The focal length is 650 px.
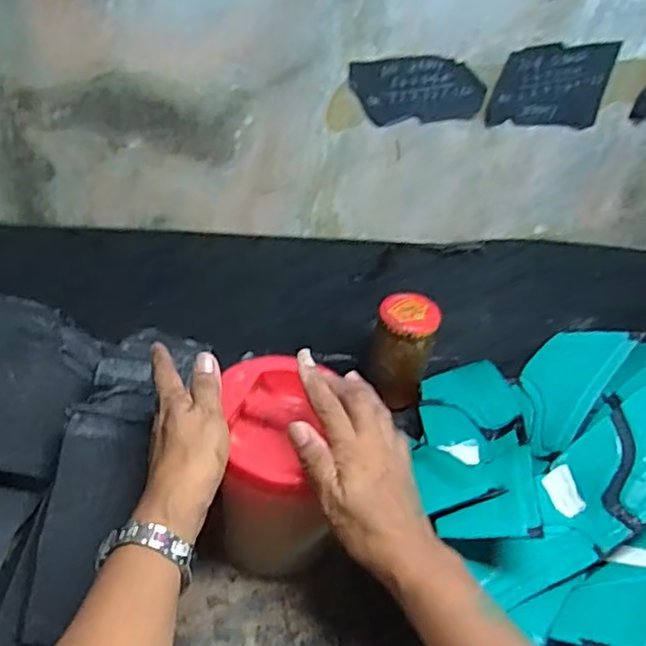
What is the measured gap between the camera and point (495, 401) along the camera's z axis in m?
0.611

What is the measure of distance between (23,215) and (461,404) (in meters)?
0.453

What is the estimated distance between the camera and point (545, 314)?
793 mm

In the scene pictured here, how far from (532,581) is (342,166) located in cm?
40.7

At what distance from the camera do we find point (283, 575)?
50.5 centimetres

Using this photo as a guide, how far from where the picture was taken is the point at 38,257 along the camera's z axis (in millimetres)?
651

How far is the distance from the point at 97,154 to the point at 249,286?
0.196 m

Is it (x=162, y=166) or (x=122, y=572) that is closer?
(x=122, y=572)

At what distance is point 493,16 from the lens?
1.953 ft

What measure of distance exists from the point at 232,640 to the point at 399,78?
19.22 inches

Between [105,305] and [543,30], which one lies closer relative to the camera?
[543,30]

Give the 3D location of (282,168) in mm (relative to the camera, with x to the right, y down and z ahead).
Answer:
(-40, -136, 641)

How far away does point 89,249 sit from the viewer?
2.139ft

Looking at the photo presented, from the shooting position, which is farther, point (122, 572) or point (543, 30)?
point (543, 30)

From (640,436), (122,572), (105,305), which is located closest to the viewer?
(122,572)

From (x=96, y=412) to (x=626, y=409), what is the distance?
0.441 meters

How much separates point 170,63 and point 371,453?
0.367m

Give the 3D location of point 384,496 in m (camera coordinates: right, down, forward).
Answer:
(0.040, 0.115, 0.407)

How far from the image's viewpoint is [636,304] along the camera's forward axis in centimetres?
78.1

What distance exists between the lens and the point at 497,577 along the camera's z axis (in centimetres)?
45.0

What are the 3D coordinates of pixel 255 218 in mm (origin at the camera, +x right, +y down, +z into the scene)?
(-68, -95, 665)

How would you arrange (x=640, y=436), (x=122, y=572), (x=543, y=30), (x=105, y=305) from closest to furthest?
1. (x=122, y=572)
2. (x=640, y=436)
3. (x=543, y=30)
4. (x=105, y=305)

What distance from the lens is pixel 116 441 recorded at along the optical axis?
1.634 feet
